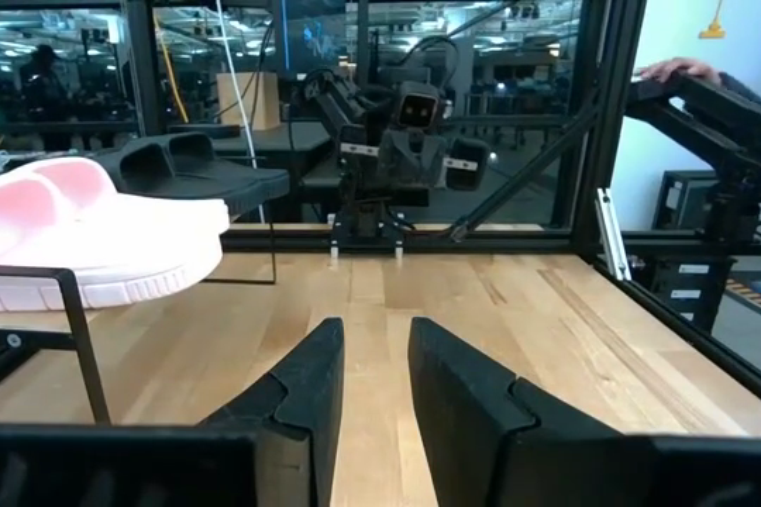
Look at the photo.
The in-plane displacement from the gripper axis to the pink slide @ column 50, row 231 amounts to 0.212 m left and 0.035 m down.
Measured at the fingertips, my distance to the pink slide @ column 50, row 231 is 0.299 m.
